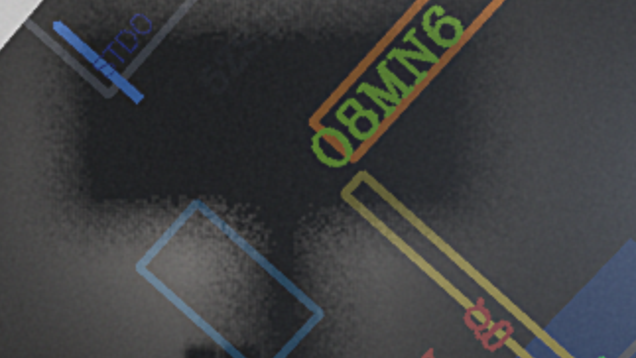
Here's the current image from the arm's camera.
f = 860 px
**I need to know: is the spot at pixel (20, 189) over 20 centimetres from the camera?**
no

**What's the distance from my viewpoint to the book at (386, 183) (centimetres)? No need to be exact.**
13

**how far away is the spot at pixel (20, 189) from the book at (386, 183)
In centimetres, please. No need to be exact.**
6

**For this image, determine the depth of the spot at pixel (379, 156). In centimetres, please. No need to be exact.**
13

**Distance between the spot at pixel (201, 185) and the spot at pixel (30, 77) please
In centimetres, please. No need to be exact.**
3

**Please tell me the depth of the spot at pixel (245, 14) as seen from the camera. In centimetres, please. No need to be exact.**
13

**How far away from the viewer does the spot at pixel (201, 185) sit (centimetres)? No need to be exact.**
13

